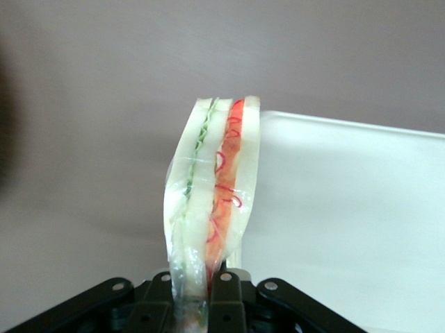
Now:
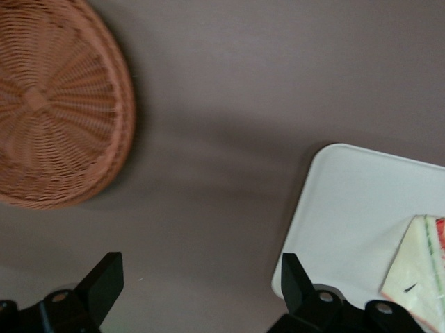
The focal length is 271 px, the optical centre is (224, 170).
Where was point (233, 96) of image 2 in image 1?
[125, 66]
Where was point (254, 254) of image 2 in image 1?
hidden
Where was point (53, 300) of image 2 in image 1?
on the gripper
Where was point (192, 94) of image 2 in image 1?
[71, 68]
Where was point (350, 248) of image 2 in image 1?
[309, 253]
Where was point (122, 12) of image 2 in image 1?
out of view
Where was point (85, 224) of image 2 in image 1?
out of view
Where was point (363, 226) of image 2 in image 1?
[321, 222]
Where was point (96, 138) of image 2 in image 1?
out of view
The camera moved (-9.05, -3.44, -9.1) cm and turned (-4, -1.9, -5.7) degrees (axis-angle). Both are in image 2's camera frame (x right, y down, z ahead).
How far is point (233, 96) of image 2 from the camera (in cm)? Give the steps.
Same point in image 1: (125, 66)
Lens distortion: small
With the camera's turn undone = (125, 66) rotated by (4, 1.9, 5.7) degrees = (144, 36)
Parallax in x = 144 − 233 = -89 px
Pixels from centre = 144 − 224 = -80 px
Depth = (focal length × move right − pixels from centre × move ahead) ÷ parallax = (271 × (-9.05) − (-80) × (-9.1)) ÷ (-89) = (-2452.55 − 728) ÷ (-89) = -3180.55 ÷ (-89) = 35.7 cm
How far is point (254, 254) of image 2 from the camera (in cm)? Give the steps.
Same point in image 1: hidden, so can't triangulate
Estimated depth ≈ 42.8 cm
